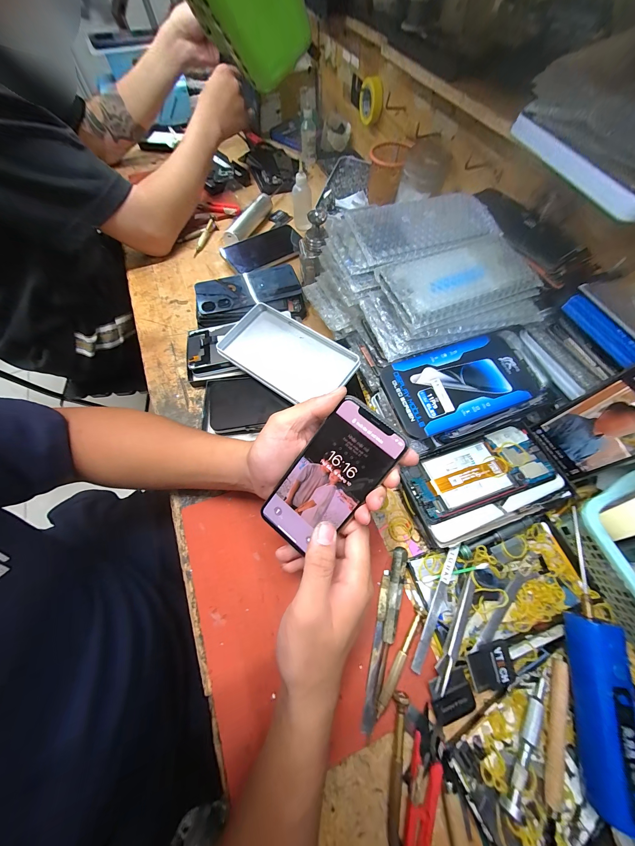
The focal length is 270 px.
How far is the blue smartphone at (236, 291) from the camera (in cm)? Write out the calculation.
Edges: (195, 295), (302, 289)
Physical span parallel to the image plane ≈ 17.7 cm
Span in the image = sqrt((302 - 195)^2 + (295 - 289)^2) = 107 px
Distance = focal length * physical span / span in the image = 270 * 17.7 / 107 = 44.7 cm
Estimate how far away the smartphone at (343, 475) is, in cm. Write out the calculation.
Edges: (380, 418), (281, 536)
Physical span parallel to the image plane ≈ 13.5 cm
Span in the image = sqrt((380 - 281)^2 + (536 - 418)^2) = 154 px
Distance = focal length * physical span / span in the image = 270 * 13.5 / 154 = 23.7 cm
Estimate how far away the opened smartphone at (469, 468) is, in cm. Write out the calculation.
Edges: (413, 500), (540, 450)
Physical span parallel to the image plane ≈ 15.7 cm
Span in the image = sqrt((540 - 413)^2 + (500 - 450)^2) = 136 px
Distance = focal length * physical span / span in the image = 270 * 15.7 / 136 = 31.2 cm
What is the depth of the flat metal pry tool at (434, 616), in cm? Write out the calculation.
Edges: (455, 545), (414, 673)
Physical span parallel to the image plane ≈ 13.5 cm
Span in the image = sqrt((455 - 414)^2 + (673 - 545)^2) = 134 px
Distance = focal length * physical span / span in the image = 270 * 13.5 / 134 = 27.2 cm
